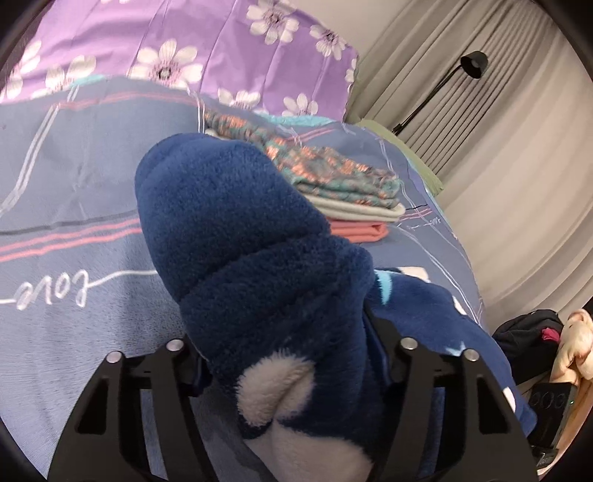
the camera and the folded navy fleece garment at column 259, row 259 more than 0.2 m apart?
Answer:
No.
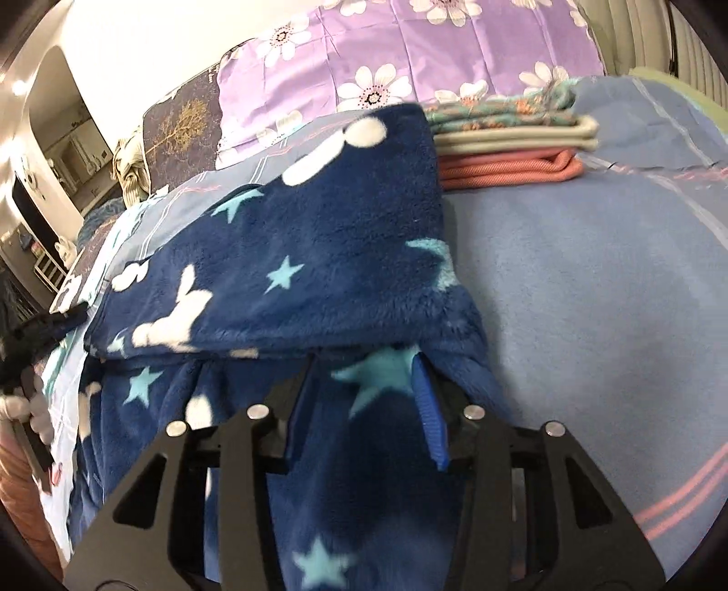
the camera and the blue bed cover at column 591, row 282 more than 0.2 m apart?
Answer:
No.
